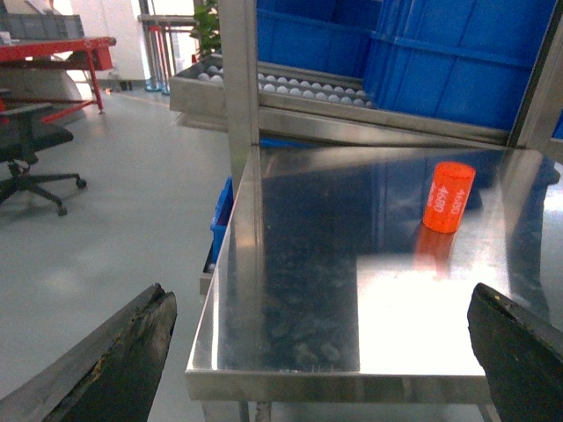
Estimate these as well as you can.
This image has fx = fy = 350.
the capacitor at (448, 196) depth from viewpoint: 43.9 cm.
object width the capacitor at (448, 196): 4.7 cm.
